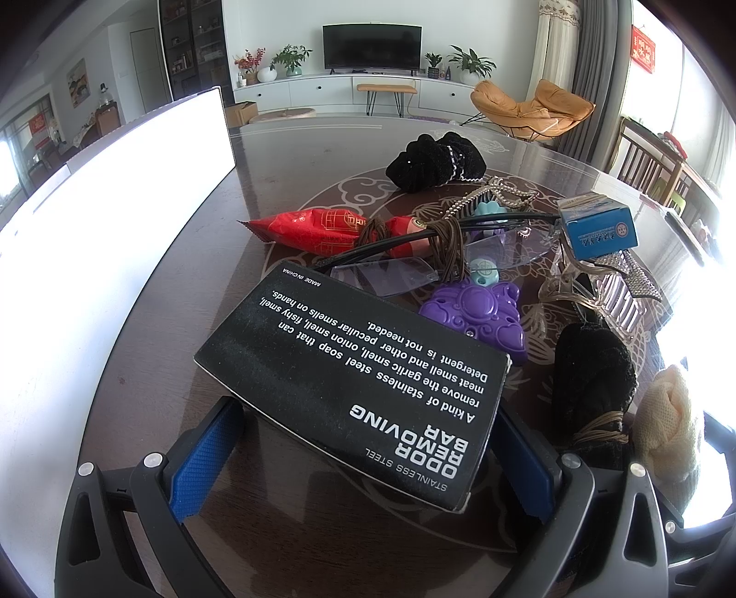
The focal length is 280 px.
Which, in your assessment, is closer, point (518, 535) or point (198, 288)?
point (518, 535)

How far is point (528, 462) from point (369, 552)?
60 millimetres

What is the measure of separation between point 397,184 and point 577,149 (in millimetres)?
2316

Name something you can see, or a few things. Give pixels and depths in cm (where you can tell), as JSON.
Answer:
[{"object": "red snack packet", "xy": [313, 227]}, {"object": "black box", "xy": [349, 376], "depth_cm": 7.0}, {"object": "white panel", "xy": [115, 207]}, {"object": "black scrunchie", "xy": [437, 158], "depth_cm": 18.2}, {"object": "purple toy", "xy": [478, 313]}]

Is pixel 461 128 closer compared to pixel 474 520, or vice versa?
pixel 474 520

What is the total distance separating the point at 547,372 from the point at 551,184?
9.60 inches

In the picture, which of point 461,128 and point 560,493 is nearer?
point 560,493

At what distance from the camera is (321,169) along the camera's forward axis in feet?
0.738

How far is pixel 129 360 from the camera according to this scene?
11.4 centimetres

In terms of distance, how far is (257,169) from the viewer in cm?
23.5

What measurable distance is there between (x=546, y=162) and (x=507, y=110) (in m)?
1.358

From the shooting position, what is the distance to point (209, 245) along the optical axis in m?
0.165

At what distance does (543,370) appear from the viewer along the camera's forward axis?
0.354 ft

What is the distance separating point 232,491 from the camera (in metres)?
0.083

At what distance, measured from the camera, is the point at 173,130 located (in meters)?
0.151

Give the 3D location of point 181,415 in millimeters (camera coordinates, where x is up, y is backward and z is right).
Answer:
(-42, -100, -78)

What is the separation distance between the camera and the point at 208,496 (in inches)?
3.20

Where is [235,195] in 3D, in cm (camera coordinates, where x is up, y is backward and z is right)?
(10.4, -20.6, -10.6)
